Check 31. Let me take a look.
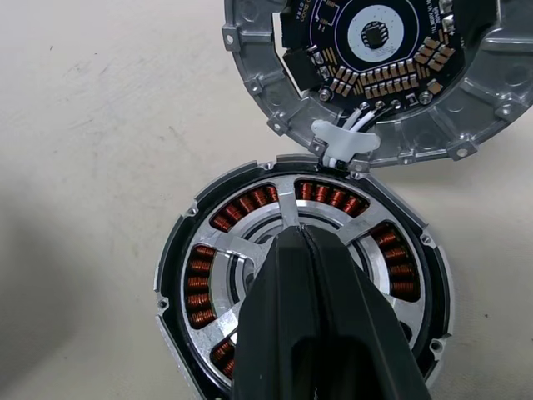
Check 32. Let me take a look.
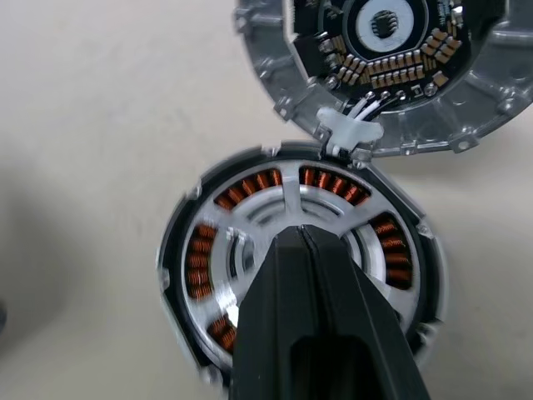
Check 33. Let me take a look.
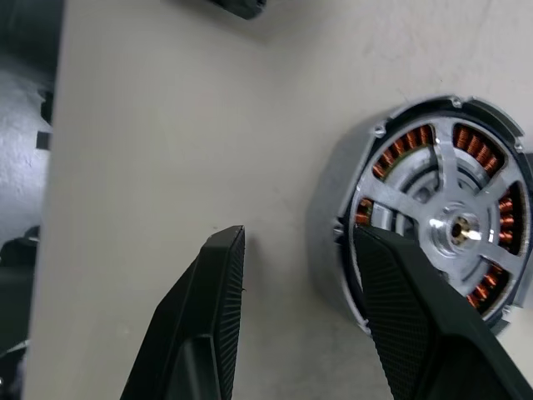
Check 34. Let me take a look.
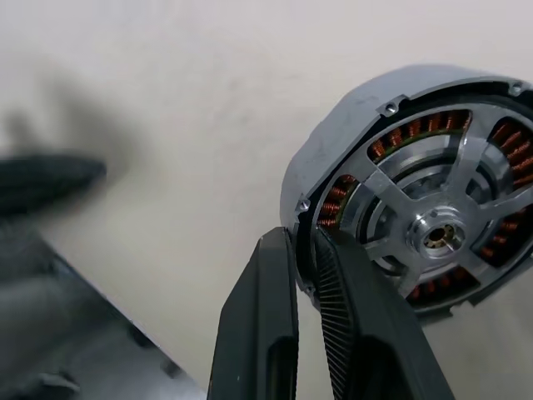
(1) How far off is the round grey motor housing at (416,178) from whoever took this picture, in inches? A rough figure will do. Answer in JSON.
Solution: {"answer_in": 3}
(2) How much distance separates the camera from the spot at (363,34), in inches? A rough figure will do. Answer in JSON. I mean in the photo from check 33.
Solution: {"answer_in": 5}
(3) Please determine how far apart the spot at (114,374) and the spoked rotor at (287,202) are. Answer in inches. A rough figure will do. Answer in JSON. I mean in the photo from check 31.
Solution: {"answer_in": 4}
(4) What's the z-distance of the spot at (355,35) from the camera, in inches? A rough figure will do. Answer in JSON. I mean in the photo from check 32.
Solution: {"answer_in": 4}
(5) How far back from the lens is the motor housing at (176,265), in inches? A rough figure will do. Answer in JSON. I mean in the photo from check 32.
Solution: {"answer_in": 4}
